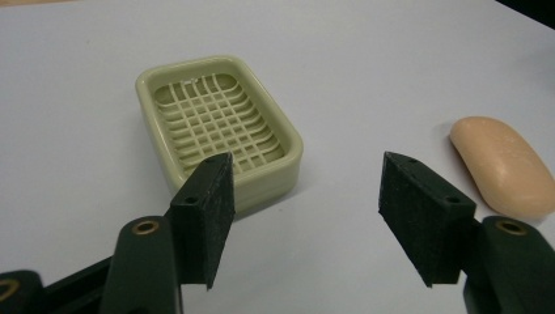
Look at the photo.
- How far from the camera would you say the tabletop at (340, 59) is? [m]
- 0.303 m
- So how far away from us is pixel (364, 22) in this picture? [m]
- 0.362 m
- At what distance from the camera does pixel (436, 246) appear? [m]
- 0.073 m
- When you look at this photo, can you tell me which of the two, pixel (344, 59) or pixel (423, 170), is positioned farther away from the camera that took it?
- pixel (344, 59)
